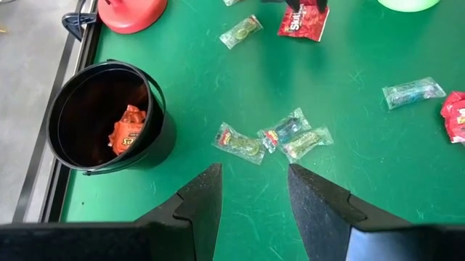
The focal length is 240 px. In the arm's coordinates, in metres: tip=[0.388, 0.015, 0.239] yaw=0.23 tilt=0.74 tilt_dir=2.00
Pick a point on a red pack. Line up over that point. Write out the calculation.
Red pack: pixel (302, 24)
Going straight down, the gripper lands at: (273, 207)
Error right in the picture: about 0.070 m
Error up in the picture: about 0.300 m
Picture right, in the arm's axes = (cos(yaw), sin(yaw)) = (cos(0.23), sin(0.23)) = (0.974, 0.228)
Picture up, in the arm's axes = (-sin(yaw), cos(yaw)) = (-0.228, 0.974)
Move = error right * picture right + error up * picture up = 0.070 * (0.974, 0.228) + 0.300 * (-0.228, 0.974) = (0.000, 0.308) m
New position = tip + move = (0.388, 0.015) + (0.000, 0.308) = (0.388, 0.323) m
Distance to move = sqrt(0.000^2 + 0.308^2) = 0.308 m
Lined up before the move (within 0.02 m)? 0.308 >= 0.02, so no
